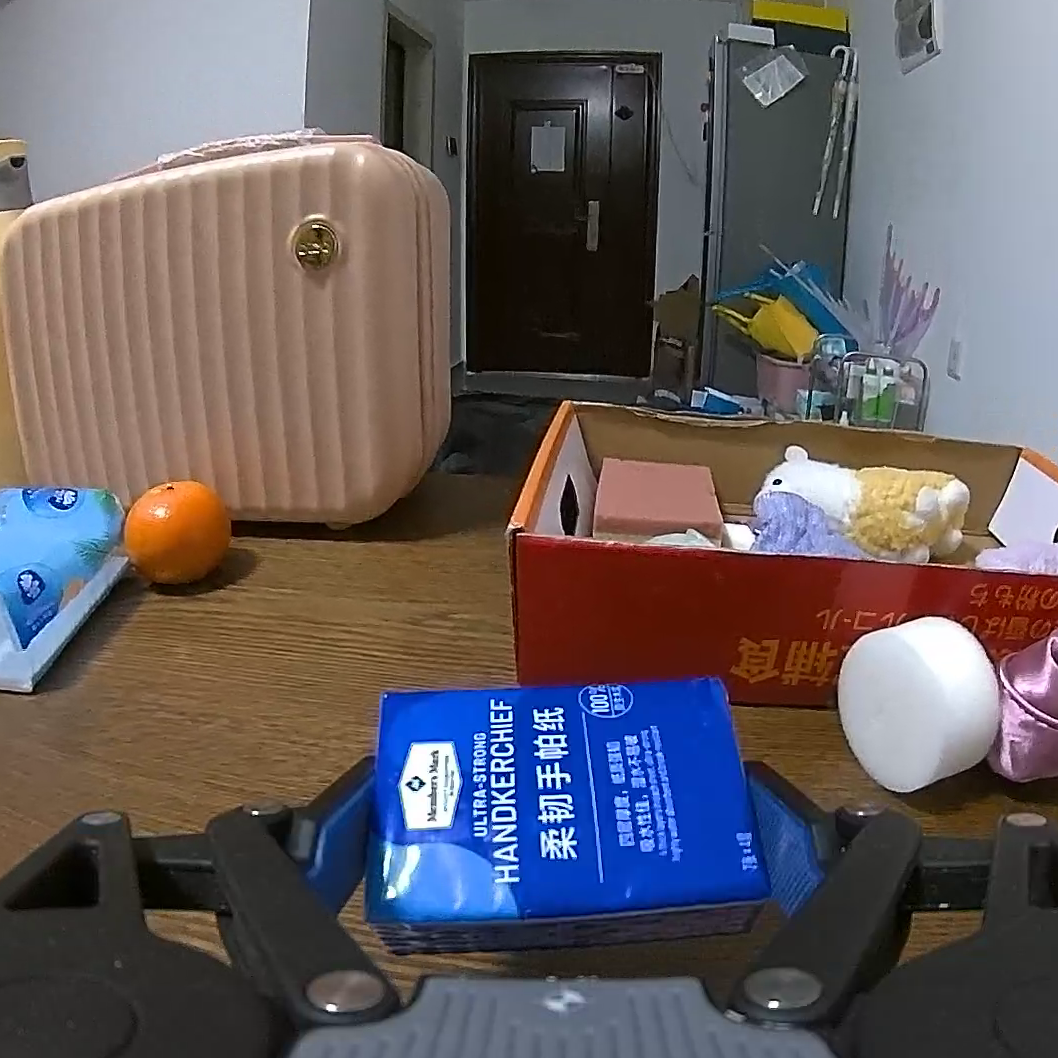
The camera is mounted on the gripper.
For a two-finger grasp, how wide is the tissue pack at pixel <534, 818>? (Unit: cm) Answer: Approx. 6.8 cm.
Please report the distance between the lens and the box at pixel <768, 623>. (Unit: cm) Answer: Approx. 28.0 cm.
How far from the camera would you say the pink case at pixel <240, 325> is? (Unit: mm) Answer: Approx. 382 mm.
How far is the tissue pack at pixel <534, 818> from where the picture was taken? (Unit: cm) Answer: Approx. 12.9 cm.
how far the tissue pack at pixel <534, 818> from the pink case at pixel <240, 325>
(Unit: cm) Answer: Approx. 36.6 cm.
